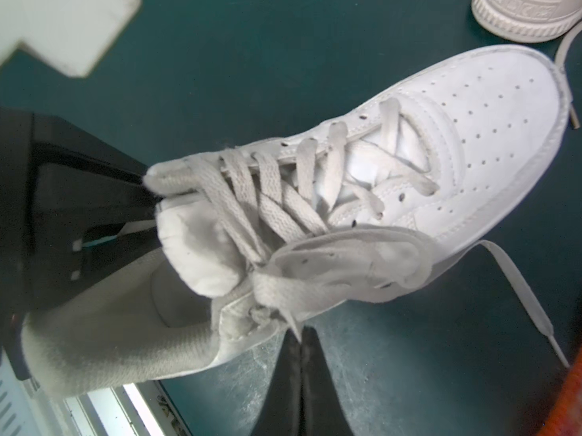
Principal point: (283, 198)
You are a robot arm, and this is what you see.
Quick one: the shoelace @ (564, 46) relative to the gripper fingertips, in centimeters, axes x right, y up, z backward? [21.1, 16.0, -11.6]
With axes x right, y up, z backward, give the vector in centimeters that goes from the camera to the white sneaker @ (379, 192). [3.9, 0.1, -11.9]
